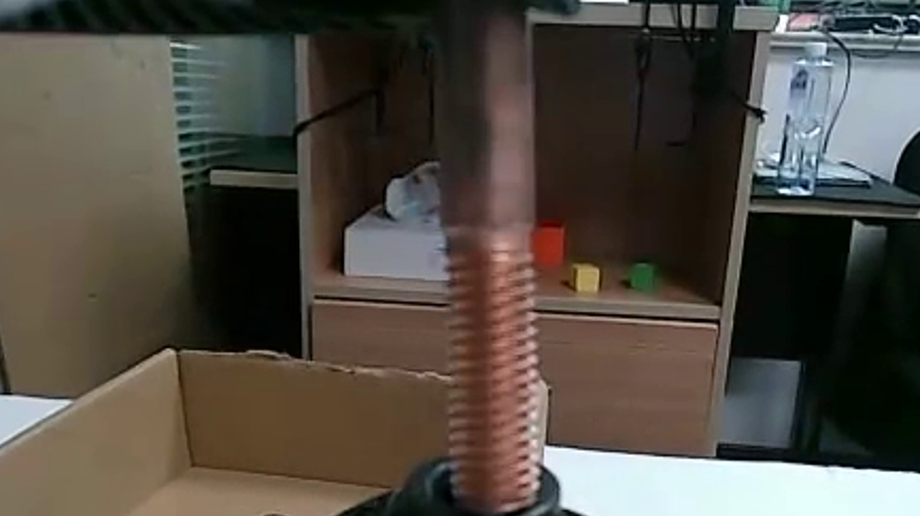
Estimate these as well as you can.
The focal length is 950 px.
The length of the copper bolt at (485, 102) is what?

I'd say 6.0 centimetres.

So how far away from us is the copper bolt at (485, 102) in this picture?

I'd say 11.1 centimetres.

